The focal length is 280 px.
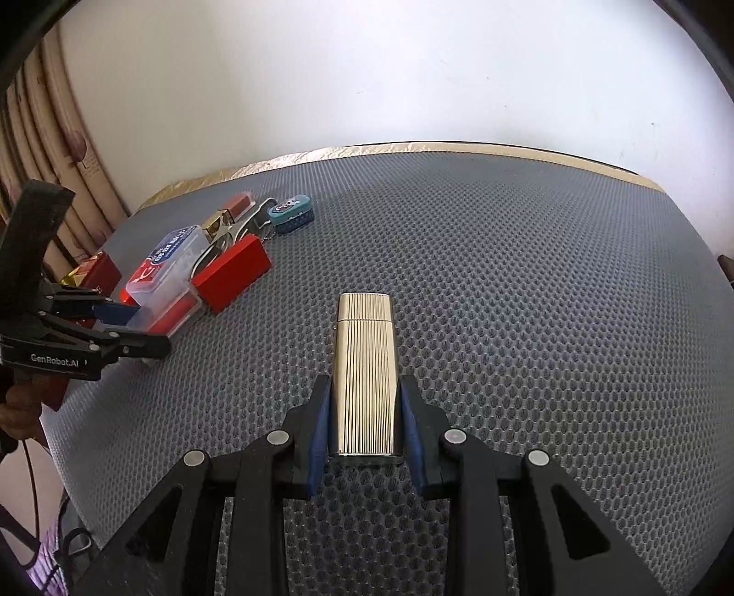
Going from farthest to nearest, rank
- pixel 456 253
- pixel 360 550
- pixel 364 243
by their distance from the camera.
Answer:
pixel 364 243 > pixel 456 253 > pixel 360 550

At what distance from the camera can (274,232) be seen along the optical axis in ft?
0.838

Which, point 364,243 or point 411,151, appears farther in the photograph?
point 411,151

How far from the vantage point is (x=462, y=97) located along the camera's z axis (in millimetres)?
305

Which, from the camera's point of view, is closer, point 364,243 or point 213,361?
point 213,361

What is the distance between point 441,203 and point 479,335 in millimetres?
141

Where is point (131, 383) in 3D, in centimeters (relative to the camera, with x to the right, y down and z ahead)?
(-19.3, 6.0, 16.8)

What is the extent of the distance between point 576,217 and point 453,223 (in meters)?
0.123

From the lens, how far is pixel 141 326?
186mm

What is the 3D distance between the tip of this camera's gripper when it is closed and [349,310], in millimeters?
39

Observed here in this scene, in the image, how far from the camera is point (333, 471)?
4.47 inches

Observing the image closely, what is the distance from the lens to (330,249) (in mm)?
218

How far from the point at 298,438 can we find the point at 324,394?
0.084ft

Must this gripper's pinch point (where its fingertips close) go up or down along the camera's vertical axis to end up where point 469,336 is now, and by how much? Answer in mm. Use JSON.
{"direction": "up", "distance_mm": 23}

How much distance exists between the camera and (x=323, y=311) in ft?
0.590

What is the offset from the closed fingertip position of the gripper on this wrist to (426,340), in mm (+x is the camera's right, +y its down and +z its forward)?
(31, -21, 19)

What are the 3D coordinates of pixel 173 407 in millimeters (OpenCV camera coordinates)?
(-128, 64, 149)

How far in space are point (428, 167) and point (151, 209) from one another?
0.636 metres

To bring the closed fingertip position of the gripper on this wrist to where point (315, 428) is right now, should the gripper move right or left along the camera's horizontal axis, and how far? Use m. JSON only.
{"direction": "left", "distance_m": 0.018}

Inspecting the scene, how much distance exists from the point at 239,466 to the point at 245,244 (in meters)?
0.167

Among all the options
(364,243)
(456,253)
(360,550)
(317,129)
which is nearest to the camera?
(360,550)

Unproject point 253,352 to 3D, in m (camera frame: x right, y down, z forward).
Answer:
(-0.071, 0.026, 0.168)

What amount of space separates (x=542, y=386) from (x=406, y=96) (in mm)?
414

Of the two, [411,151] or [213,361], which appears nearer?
[213,361]

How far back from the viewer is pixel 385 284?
0.185 m

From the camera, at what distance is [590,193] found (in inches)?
8.51

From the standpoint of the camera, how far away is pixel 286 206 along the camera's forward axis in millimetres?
240
